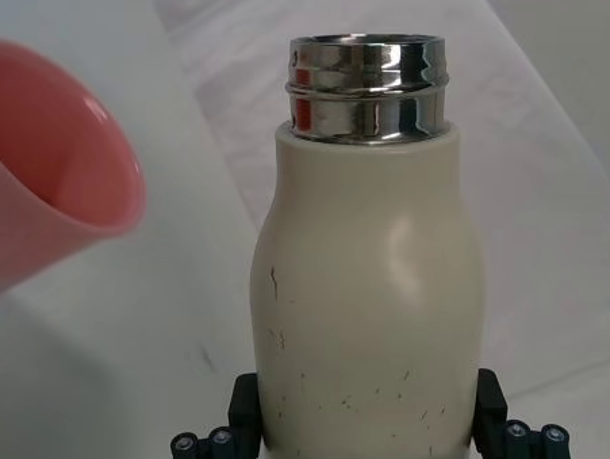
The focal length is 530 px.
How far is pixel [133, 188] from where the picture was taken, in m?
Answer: 0.188 metres.
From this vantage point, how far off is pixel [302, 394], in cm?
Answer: It's 14.1 centimetres away.
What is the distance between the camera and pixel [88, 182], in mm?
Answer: Roughly 194 millimetres from the viewpoint.
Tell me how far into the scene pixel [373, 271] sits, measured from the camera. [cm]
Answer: Maybe 12.3 centimetres.
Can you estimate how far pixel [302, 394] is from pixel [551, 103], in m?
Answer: Close to 0.453 metres.
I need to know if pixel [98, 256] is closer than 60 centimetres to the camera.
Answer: yes
